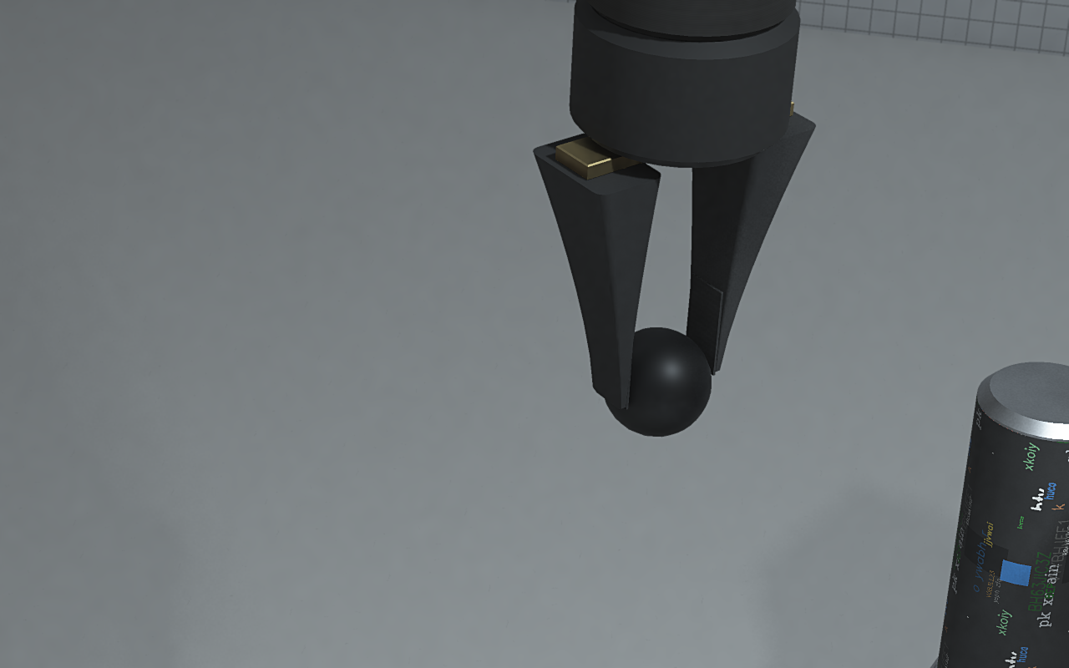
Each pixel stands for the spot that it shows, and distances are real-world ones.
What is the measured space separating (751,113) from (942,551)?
6.087 ft

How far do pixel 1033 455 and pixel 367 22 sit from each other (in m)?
3.384

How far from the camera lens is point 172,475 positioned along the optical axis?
2598mm

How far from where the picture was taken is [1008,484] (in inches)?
29.71

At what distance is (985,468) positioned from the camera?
0.761 metres

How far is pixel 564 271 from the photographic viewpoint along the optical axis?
3115mm

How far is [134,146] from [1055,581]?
287.5 centimetres

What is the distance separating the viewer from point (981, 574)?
0.778m

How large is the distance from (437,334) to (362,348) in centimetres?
11.1

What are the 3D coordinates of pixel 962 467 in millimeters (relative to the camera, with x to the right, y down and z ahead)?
(546, 170, 2660)

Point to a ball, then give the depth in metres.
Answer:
(665, 383), 0.791 metres

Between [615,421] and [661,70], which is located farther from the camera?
[615,421]

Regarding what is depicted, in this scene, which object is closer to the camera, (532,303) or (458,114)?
(532,303)

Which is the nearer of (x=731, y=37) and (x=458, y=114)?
(x=731, y=37)

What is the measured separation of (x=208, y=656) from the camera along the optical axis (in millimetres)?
2280

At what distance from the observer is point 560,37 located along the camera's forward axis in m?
3.977

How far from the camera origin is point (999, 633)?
783mm

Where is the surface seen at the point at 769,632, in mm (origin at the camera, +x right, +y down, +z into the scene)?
(264, 336, 2343)
